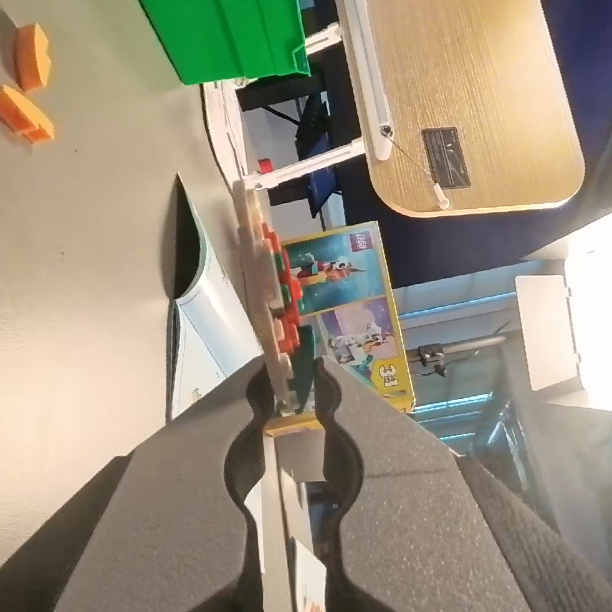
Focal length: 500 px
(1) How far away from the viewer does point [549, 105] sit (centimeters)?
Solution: I'd say 61.0 cm.
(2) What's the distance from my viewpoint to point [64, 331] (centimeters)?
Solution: It's about 17.7 cm away.
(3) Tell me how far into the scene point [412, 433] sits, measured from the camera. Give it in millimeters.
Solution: Point [412, 433] sits about 99 mm away.
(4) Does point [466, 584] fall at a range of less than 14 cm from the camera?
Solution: yes
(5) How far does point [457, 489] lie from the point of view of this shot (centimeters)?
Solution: Around 8.4 cm.
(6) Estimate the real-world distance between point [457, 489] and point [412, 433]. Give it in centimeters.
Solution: Roughly 1.7 cm.
